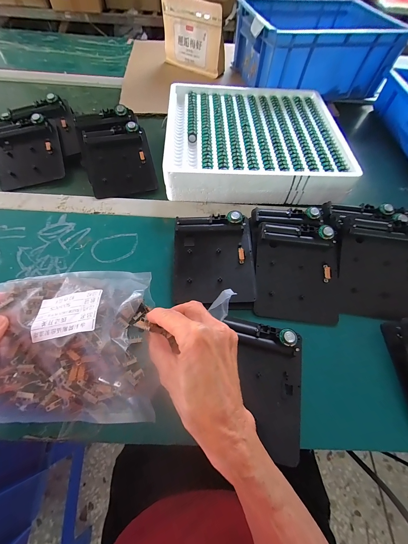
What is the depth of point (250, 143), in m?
0.402
